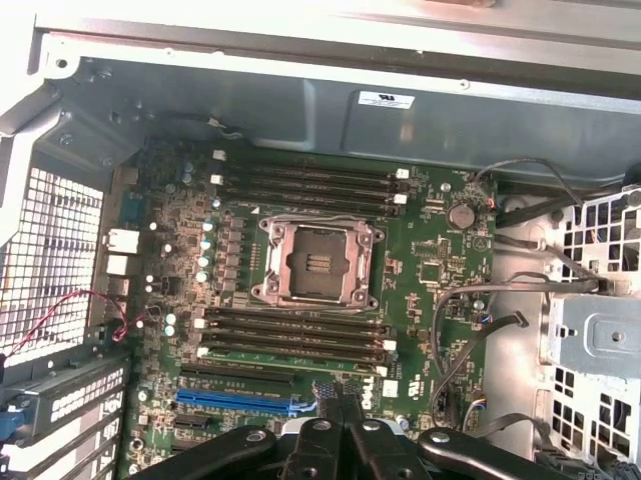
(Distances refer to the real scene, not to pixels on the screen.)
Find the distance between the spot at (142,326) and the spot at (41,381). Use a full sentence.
The spot at (41,381) lies at a distance from the spot at (142,326) of about 3.7 inches.

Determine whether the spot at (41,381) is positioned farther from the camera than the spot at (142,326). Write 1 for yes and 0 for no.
0

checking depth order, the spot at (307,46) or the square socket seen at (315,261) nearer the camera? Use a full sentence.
Between the spot at (307,46) and the square socket seen at (315,261), the one closer to the camera is the spot at (307,46).

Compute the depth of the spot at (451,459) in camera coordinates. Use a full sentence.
Relative to the camera, the spot at (451,459) sits at a depth of 3.5 inches.

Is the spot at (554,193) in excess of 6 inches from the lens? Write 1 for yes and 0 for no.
1

